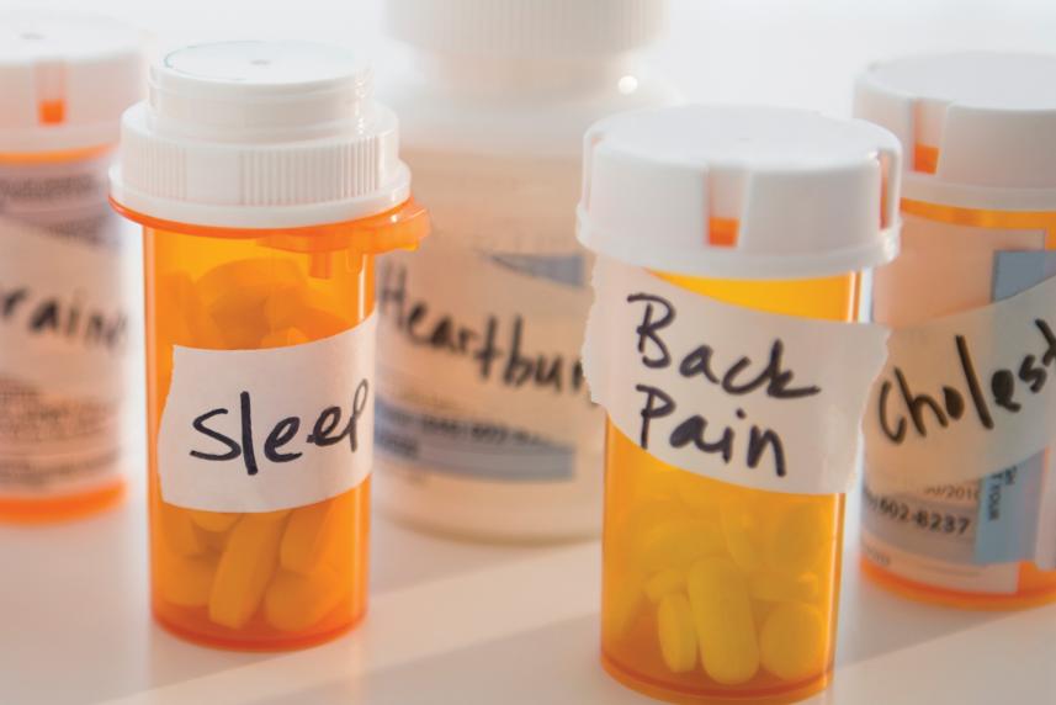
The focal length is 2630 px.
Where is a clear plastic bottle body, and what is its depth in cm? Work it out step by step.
Pixel: (502, 221)
Edges: (487, 539), (516, 62)
Apparent size = sqrt((516 - 487)^2 + (539 - 62)^2) = 478 px
True size ≈ 7.3 cm
Depth = focal length * true size / apparent size = 2630 * 7.3 / 478 = 40.2 cm
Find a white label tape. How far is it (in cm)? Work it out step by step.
Pixel: (730, 383)
Edges: (587, 329), (858, 433)
Apparent size = sqrt((858 - 587)^2 + (433 - 329)^2) = 290 px
True size ≈ 3.8 cm
Depth = focal length * true size / apparent size = 2630 * 3.8 / 290 = 34.5 cm
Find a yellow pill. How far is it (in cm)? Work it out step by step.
Pixel: (723, 620)
Edges: (710, 558), (737, 683)
Apparent size = sqrt((737 - 710)^2 + (683 - 558)^2) = 128 px
True size ≈ 1.7 cm
Depth = focal length * true size / apparent size = 2630 * 1.7 / 128 = 34.9 cm
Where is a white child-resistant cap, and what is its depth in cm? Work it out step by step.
Pixel: (741, 192)
Edges: (583, 185), (896, 197)
Apparent size = sqrt((896 - 583)^2 + (197 - 185)^2) = 313 px
True size ≈ 4.0 cm
Depth = focal length * true size / apparent size = 2630 * 4.0 / 313 = 33.6 cm
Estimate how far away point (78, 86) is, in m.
0.396
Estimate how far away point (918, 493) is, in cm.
39.4
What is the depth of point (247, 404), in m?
0.363
